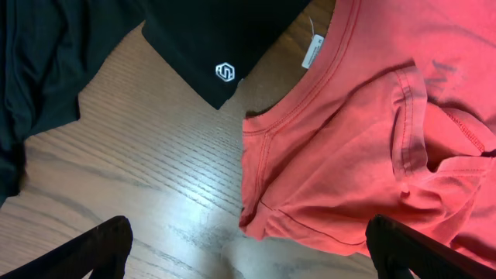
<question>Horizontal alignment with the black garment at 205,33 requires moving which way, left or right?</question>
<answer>Left</answer>
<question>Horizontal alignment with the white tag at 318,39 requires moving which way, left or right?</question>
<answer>Right</answer>
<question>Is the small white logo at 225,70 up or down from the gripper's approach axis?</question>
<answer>Up</answer>
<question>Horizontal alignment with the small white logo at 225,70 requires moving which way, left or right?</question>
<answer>Left</answer>
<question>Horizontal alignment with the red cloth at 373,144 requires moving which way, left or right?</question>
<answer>Right</answer>
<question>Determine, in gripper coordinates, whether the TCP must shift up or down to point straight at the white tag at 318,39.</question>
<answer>Up</answer>
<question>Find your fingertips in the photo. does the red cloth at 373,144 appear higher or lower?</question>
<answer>Higher</answer>
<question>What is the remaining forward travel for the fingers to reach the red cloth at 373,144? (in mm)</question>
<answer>About 151 mm</answer>
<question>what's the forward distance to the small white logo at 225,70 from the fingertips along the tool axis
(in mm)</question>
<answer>About 169 mm</answer>
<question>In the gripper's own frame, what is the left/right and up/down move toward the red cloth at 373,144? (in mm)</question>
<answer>Right: 122 mm, down: 41 mm</answer>
